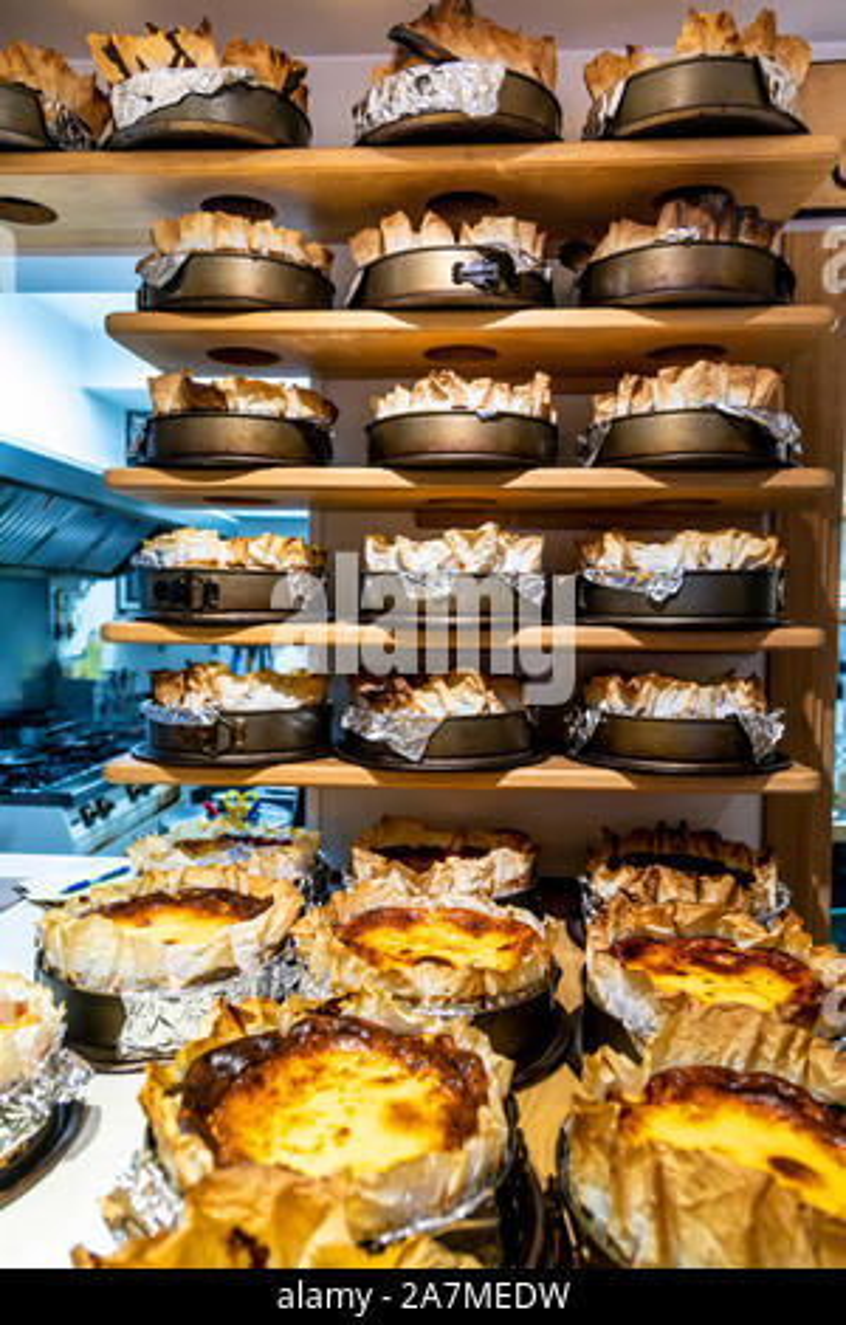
1. Estimate depth: the surface at [802, 590].
153 centimeters.
2. Estimate depth: the baked cheesecake located at [336, 1103].
91 centimeters.
3. Estimate depth: the dark metal baking pan located at [686, 274].
124 centimeters.
4. Estimate depth: the wooden shelf located at [469, 339].
132 centimeters.
5. Estimate depth: the surface at [300, 1069].
94 centimeters.
6. Estimate depth: the surface at [201, 277].
129 centimeters.
7. Tell me the distance from the camera to the surface at [494, 1016].
Around 107 centimeters.
8. Estimate the real-world distance between the dark metal baking pan located at [686, 274] and the wooden shelf located at [469, 339].
I get 26 centimeters.
